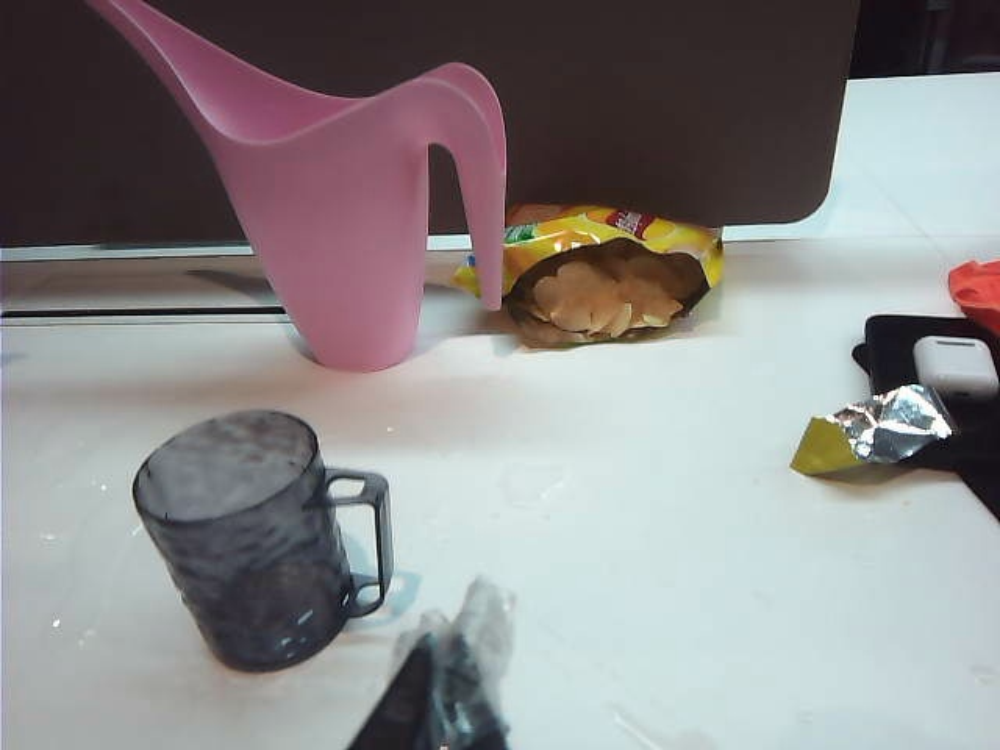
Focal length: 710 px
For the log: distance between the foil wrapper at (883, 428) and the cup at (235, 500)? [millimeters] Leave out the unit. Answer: 346
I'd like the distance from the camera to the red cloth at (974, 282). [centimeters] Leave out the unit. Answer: 53.4
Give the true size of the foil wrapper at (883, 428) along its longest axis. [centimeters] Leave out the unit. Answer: 9.2
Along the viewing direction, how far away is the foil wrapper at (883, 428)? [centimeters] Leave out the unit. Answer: 40.6
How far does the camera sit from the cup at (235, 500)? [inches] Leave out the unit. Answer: 12.1
